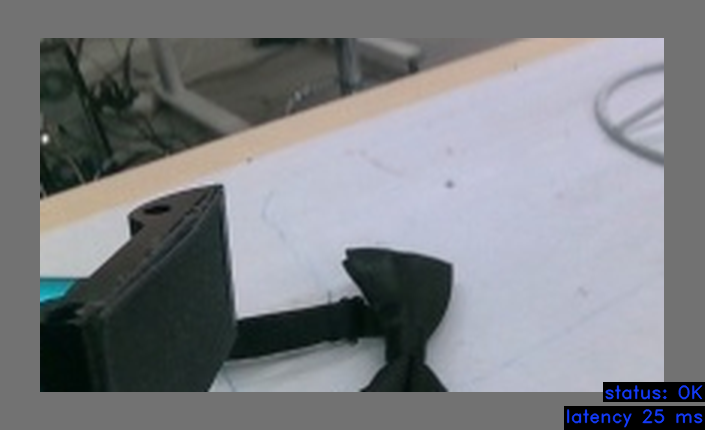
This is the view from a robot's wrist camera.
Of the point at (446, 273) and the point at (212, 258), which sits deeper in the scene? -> point at (446, 273)
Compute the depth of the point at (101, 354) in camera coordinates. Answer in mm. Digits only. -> 68
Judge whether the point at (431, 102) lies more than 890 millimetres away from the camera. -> No
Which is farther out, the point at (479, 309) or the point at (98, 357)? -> point at (479, 309)
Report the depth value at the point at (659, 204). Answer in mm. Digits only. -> 313
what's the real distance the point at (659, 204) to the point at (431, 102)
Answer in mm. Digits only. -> 166
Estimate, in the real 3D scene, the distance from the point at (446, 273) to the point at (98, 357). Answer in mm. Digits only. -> 221
